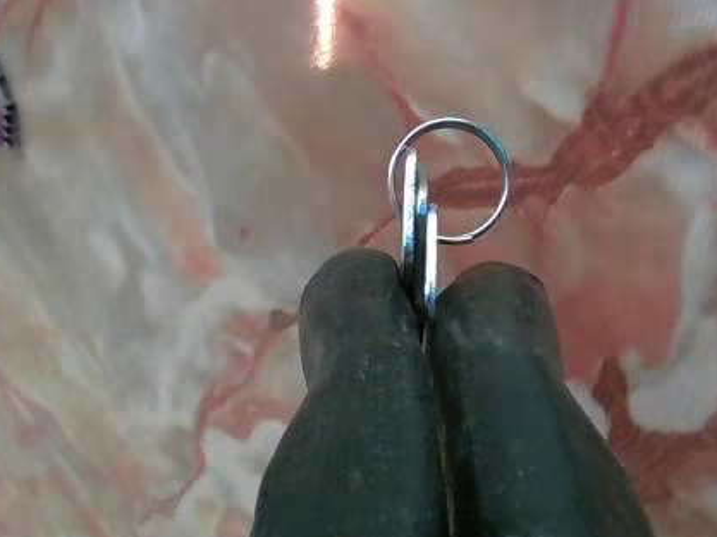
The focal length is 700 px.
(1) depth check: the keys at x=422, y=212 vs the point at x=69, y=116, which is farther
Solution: The point at x=69, y=116
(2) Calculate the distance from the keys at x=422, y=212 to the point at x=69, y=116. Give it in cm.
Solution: Approx. 19.6 cm
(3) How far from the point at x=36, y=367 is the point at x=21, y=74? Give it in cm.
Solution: Approx. 17.0 cm
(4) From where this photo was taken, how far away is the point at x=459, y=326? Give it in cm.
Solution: Approx. 8.3 cm
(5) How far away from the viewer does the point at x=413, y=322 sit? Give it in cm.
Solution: Approx. 8.9 cm
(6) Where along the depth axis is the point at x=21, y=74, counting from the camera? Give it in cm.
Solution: Approx. 26.9 cm
